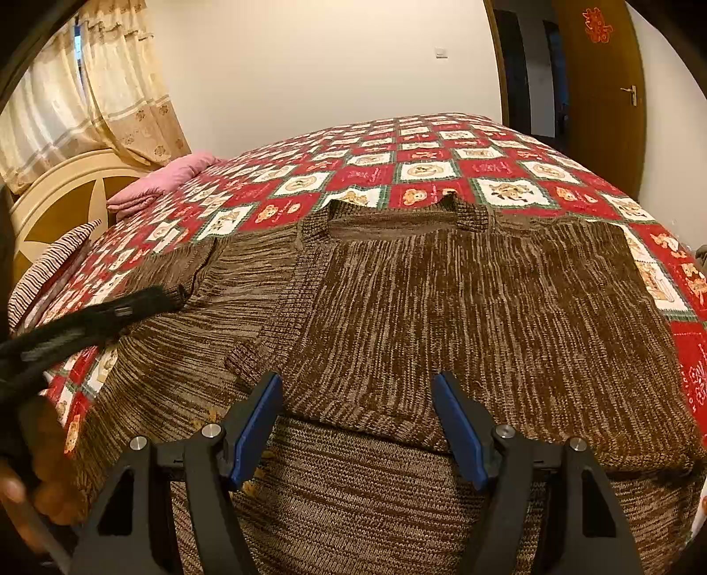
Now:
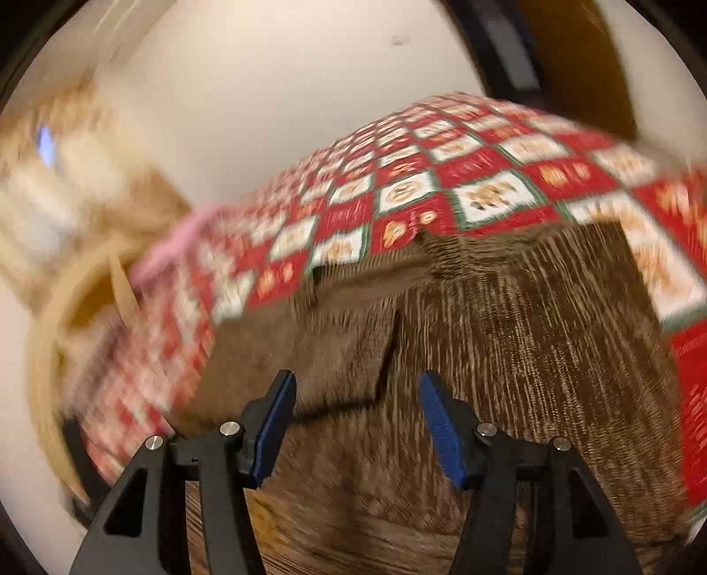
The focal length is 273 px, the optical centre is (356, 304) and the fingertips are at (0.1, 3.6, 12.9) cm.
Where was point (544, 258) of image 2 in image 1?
[563, 235]
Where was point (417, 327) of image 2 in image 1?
[447, 261]
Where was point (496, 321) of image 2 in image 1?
[522, 270]
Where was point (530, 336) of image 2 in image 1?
[553, 287]
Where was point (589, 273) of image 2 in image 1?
[599, 255]
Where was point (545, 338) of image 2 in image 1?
[566, 290]
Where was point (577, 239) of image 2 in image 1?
[591, 230]
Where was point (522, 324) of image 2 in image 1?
[545, 278]
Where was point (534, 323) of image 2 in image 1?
[555, 278]
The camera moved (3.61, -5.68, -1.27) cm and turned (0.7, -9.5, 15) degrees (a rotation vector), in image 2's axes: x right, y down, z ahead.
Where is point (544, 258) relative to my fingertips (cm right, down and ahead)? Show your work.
Match in image 1: (563, 235)
Lens distortion: too large to triangulate
Depth ≈ 13.7 cm
Right of the camera ≈ 11.6 cm
Down from the camera ≈ -2.8 cm
Offset = (right, down, depth) - fingertips = (11.6, -2.8, 13.7) - (0.1, 3.6, 12.9) = (11.5, -6.4, 0.8) cm
Between the fingers? no
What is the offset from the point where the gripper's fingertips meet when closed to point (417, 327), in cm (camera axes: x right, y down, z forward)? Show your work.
Match in image 1: (447, 261)
Lens distortion: small
Corrected for the turn = (447, 261) rotated by (-0.7, 9.5, -15) degrees = (485, 232)
Parallax in y = 232 - 327 = -95 px
Pixels from centre = 232 - 304 = -72 px
Depth = (focal length × move down - pixels from centre × move ahead) / parallax = (273 × (-5.68) - (-72) × (-1.27)) / (-95) = (-1550.64 - 91.44) / (-95) = -1642.08 / (-95) = 17.3 cm
Right of the camera = (x - centre x) × depth / focal length = (417 - 356) × 17.3 / 273 = 3.9 cm
Down from the camera = (y - centre y) × depth / focal length = (327 - 304) × 17.3 / 273 = 1.5 cm
Offset = (right, down, depth) - fingertips = (3.9, 1.5, 17.3) - (0.1, 3.6, 12.9) = (3.8, -2.1, 4.4) cm
Between the fingers? no
